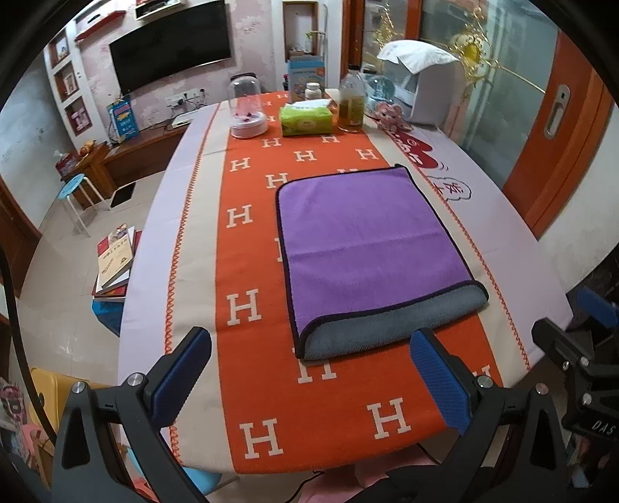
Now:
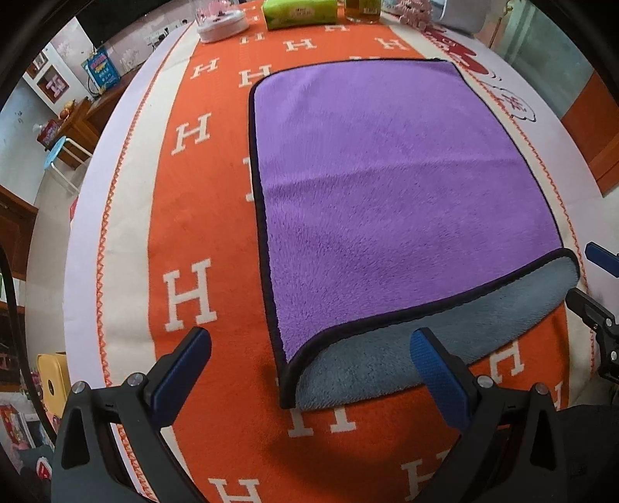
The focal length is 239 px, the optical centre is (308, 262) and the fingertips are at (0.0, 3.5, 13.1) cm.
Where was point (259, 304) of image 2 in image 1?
[285, 311]
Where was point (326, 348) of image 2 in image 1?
[318, 326]
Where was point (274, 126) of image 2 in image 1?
[292, 221]
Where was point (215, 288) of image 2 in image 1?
[260, 303]
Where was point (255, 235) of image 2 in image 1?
[283, 278]
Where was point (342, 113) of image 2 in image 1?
[330, 214]
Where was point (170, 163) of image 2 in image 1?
[226, 233]
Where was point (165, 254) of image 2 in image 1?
[228, 285]
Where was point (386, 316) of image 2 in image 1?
[348, 314]
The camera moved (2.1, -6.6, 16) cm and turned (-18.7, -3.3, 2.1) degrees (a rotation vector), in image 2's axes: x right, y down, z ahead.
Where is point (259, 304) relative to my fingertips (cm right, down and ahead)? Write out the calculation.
Same point in image 1: (285, 311)
Lens distortion: small
With the camera's turn undone = (285, 311) rotated by (18.7, 3.3, -2.1) degrees = (300, 233)
Parallax in y = 233 − 304 = -71 px
Pixels from centre = 233 − 262 = -29 px
Depth = (focal length × move down − pixels from centre × move ahead) / parallax = (239 × (-6.6) − (-29) × 16) / (-71) = (-1577.4 − (-464)) / (-71) = -1113.4 / (-71) = 15.7 cm
Right of the camera = (x − centre x) × depth / focal length = (259 − 308) × 15.7 / 239 = -3.2 cm
Down from the camera = (y − centre y) × depth / focal length = (304 − 262) × 15.7 / 239 = 2.8 cm
Offset = (right, down, depth) − fingertips = (-3.2, 2.8, 15.7) − (0.0, 3.5, 13.1) = (-3.2, -0.7, 2.6) cm
Between the fingers? no
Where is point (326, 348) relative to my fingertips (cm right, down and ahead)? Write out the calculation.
Same point in image 1: (318, 326)
Lens distortion: small
With the camera's turn undone = (318, 326) rotated by (18.7, 3.3, -2.1) degrees = (332, 246)
Parallax in y = 246 − 348 = -102 px
Pixels from centre = 246 − 262 = -16 px
Depth = (focal length × move down − pixels from centre × move ahead) / parallax = (239 × (-6.6) − (-16) × 16) / (-102) = (-1577.4 − (-256)) / (-102) = -1321.4 / (-102) = 13.0 cm
Right of the camera ≈ 1.0 cm
Down from the camera ≈ 4.9 cm
Offset = (right, down, depth) − fingertips = (1.0, 4.9, 13.0) − (0.0, 3.5, 13.1) = (1.0, 1.4, -0.1) cm
Between the fingers? maybe
